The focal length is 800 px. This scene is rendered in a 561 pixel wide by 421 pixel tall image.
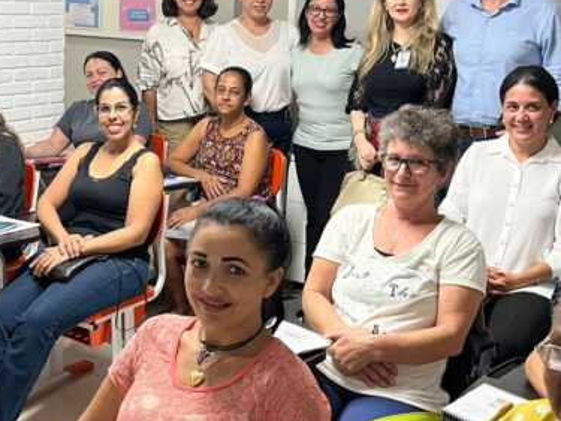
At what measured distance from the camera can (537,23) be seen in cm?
336

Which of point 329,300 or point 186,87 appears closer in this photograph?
point 329,300

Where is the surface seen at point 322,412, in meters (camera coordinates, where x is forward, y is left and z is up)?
(1.45, -0.07, -0.35)

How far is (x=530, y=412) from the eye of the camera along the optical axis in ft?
4.30

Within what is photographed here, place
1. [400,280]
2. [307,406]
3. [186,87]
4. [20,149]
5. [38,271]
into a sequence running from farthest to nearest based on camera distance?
[186,87] > [20,149] > [38,271] > [400,280] > [307,406]

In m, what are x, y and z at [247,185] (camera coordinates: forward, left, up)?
(3.61, 0.15, 0.11)

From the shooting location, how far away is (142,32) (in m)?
5.08

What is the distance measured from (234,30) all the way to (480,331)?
222 centimetres

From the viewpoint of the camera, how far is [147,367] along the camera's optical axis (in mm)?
1543

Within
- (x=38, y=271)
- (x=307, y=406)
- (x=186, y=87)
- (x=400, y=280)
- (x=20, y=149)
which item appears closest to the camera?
(x=307, y=406)

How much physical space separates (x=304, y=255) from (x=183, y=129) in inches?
35.4

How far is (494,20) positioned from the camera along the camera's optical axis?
340 cm

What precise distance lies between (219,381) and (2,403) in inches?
54.9

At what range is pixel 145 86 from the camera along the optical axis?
4.21m

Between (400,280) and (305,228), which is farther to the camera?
(305,228)

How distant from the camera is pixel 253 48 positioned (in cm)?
391

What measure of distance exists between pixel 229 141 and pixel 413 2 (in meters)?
1.01

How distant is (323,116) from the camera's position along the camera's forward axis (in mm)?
3835

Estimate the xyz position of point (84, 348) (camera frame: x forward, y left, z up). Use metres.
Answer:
(3.61, 0.89, -0.63)

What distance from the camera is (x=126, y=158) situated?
301cm

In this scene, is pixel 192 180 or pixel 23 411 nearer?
pixel 23 411

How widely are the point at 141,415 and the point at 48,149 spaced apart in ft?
9.10

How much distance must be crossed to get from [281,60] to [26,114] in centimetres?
145
